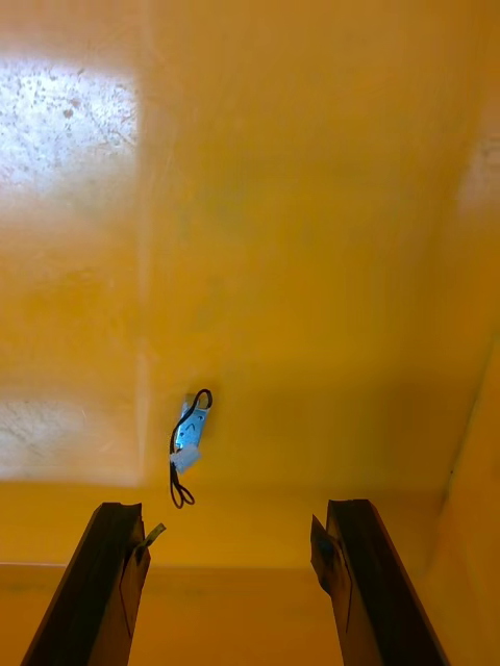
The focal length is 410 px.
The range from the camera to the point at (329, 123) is 14.9 centimeters.
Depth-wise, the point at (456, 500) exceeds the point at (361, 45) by 6.0 centimeters.
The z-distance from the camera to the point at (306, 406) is 18.6 centimeters.
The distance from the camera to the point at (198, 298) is 16.7 centimeters.
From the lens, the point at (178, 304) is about 16.8 centimeters away.
